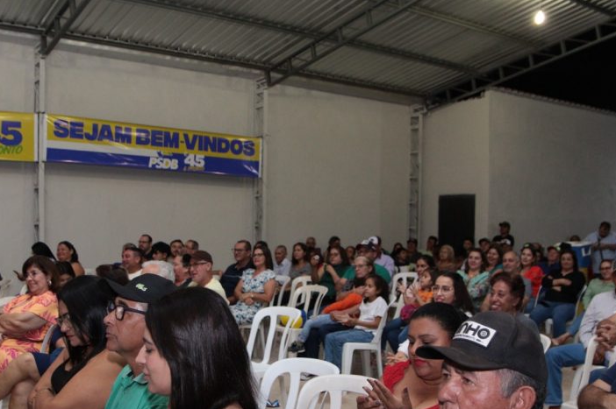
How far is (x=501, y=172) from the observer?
10631mm

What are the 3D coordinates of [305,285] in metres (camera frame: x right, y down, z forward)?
(-0.02, 0.86, 6.29)

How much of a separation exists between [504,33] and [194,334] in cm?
929

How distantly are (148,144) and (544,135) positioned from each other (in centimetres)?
719

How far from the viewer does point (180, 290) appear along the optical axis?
1.47 metres

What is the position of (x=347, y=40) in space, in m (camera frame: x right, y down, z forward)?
(0.55, -2.33, 8.75)

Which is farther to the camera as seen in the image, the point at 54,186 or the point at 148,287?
the point at 54,186

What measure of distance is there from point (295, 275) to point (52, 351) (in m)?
4.71

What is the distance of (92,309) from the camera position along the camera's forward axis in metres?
2.26

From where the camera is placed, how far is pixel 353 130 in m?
11.0

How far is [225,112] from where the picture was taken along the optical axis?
31.6 ft

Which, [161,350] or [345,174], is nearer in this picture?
[161,350]

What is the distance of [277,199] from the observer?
10029mm

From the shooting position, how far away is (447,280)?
3707 millimetres

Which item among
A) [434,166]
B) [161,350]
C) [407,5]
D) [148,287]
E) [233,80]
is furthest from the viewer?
[434,166]

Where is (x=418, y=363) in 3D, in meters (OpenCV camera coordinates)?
(0.38, 0.55, 2.06)

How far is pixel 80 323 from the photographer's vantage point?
2.25 metres

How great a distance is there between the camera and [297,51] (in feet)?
30.8

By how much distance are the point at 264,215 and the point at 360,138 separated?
2517 mm

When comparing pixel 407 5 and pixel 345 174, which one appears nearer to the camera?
pixel 407 5

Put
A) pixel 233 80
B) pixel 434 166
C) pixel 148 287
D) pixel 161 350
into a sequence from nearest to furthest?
pixel 161 350 → pixel 148 287 → pixel 233 80 → pixel 434 166

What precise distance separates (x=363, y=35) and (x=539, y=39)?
296 centimetres

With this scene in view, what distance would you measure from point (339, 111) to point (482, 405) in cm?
987
